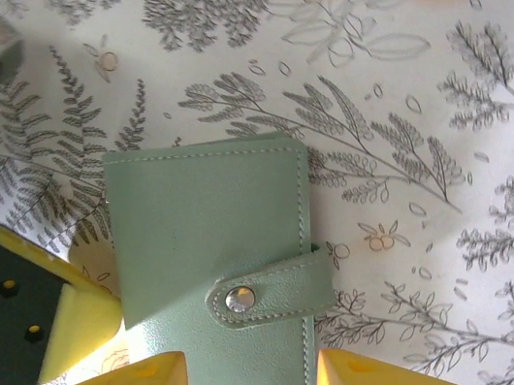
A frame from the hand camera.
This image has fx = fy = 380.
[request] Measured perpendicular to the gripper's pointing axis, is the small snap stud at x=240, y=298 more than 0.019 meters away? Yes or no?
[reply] no
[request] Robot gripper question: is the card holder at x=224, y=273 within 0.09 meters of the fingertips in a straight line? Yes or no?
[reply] yes
